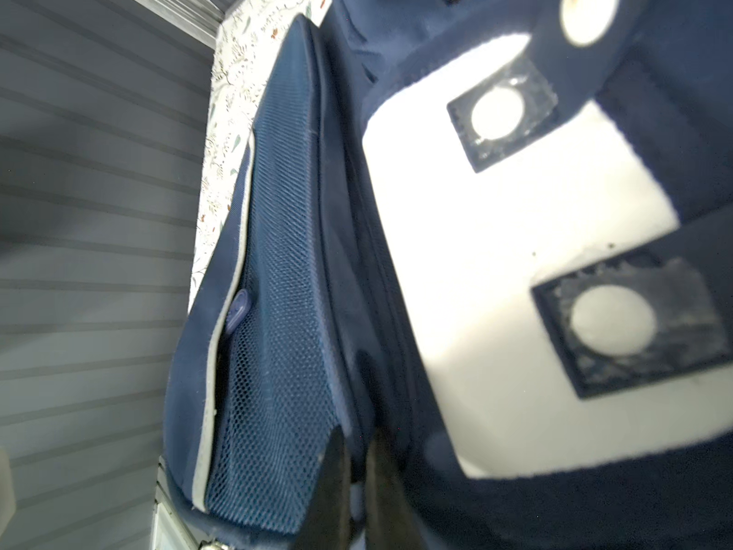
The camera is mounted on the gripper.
**What distance is there between pixel (57, 255) and pixel (524, 56), in cm? Number only.**
58.4

**What distance is there between pixel (120, 475) and pixel (249, 397), in cm? Number only.**
56.5

**What distance is there between pixel (599, 203) and pixel (640, 370), in cm? Number only.**
3.6

